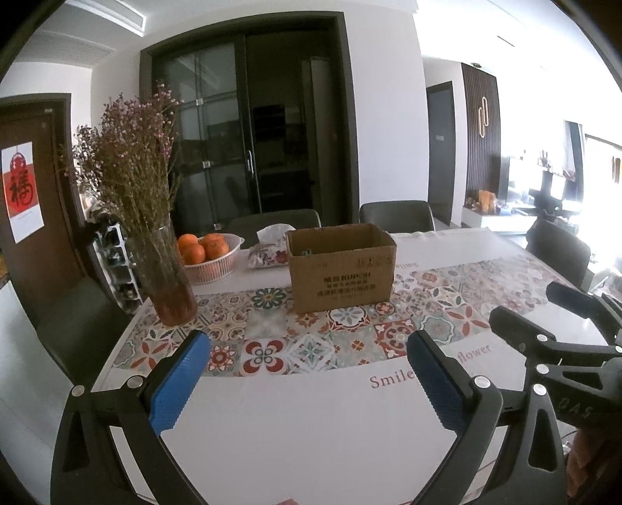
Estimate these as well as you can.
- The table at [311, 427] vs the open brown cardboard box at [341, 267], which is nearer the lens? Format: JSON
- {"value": "table"}
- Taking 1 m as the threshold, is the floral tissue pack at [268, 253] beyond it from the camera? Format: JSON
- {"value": false}
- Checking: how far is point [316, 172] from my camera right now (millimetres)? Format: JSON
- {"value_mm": 1807}
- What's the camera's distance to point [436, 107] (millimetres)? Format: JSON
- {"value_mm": 2529}
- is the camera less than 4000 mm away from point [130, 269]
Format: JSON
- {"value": true}
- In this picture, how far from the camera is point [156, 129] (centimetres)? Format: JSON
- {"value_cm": 35.0}
